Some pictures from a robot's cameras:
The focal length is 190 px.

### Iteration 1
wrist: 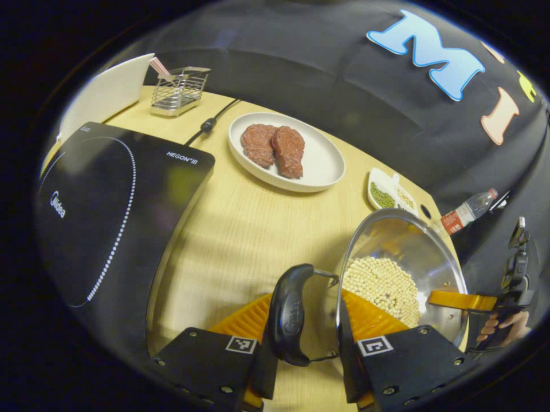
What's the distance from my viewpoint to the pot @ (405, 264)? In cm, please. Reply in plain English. It's roughly 22.2 cm from the lens.

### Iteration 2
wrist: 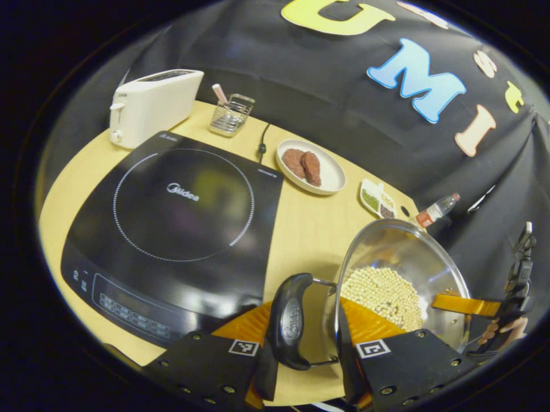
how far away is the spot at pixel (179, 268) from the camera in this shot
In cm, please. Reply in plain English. It's roughly 14.1 cm from the lens.
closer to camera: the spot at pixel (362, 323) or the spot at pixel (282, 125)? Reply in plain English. That would be the spot at pixel (362, 323).
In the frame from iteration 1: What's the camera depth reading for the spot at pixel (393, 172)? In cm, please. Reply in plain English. Its depth is about 51.4 cm.

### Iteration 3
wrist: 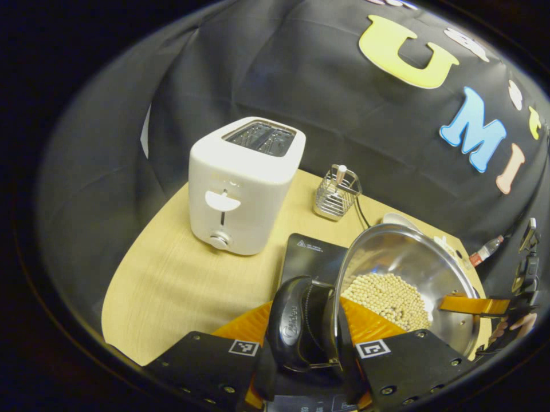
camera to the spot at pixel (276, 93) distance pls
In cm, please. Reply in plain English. 33.2 cm.
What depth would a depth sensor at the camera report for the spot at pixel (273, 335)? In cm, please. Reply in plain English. 8.1 cm from the camera.
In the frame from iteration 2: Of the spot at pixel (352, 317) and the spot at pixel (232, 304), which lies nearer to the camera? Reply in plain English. Should be the spot at pixel (352, 317).
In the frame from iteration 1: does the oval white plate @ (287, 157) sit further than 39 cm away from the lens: No.
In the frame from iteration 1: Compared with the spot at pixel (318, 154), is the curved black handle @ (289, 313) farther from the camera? No.
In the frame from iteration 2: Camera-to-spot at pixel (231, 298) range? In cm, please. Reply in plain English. It's about 14.1 cm away.
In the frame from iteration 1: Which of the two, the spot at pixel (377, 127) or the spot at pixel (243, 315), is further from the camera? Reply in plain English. I'd go with the spot at pixel (377, 127).
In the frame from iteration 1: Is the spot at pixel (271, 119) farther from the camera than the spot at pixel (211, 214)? Yes.
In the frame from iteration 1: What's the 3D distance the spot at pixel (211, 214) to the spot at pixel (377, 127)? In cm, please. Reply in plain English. 52.8 cm or so.
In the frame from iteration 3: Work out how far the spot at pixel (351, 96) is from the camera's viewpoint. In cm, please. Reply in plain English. Around 30.3 cm.
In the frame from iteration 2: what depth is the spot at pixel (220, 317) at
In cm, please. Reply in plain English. About 12.5 cm.
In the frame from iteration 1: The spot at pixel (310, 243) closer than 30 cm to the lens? Yes.
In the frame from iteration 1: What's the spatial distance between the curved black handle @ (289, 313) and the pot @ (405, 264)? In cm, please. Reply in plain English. My estimate is 24.4 cm.
